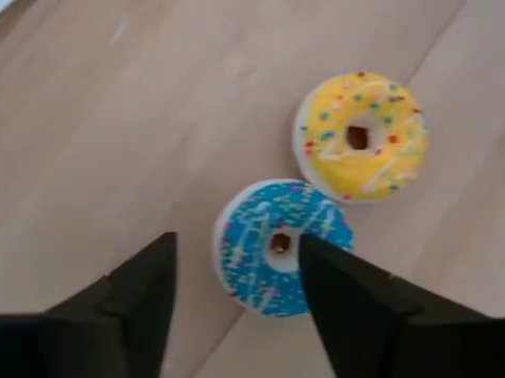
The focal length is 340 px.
(1) Width of the small yellow donut near column 359, row 130 please.
1. 2.5 cm
2. 9.7 cm
3. 5.0 cm
Solution: 3
